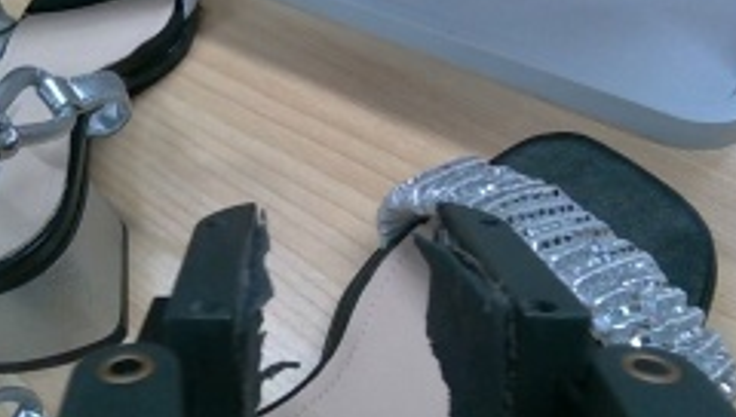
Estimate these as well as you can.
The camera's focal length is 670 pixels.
Q1. Which has the lower depth value, the point at (84, 99) or the point at (645, 16)? Return JSON.
A1. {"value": "point at (84, 99)"}

Q2. Estimate the camera's range to the point at (118, 265). Measure in centimetres. Return JSON.
A2. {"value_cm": 21.4}

Q3. Judging by depth only, is the point at (105, 35) nearer to the viewer than the point at (228, 185)? Return JSON.
A3. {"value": false}

Q4. Which is more close to camera, the point at (449, 84) or the point at (495, 194)? Return JSON.
A4. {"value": "point at (495, 194)"}

Q5. Can you measure the point at (645, 16) to the point at (84, 99) in centimetres? Return JSON.
A5. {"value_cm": 21.5}

Q6. Q: distance between the point at (118, 265) and the point at (449, 84) in centimetres? Return JSON.
A6. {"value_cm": 14.5}

Q7. The point at (228, 185) is how far from the point at (105, 35) in centimetres? Return JSON.
A7. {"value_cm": 10.3}

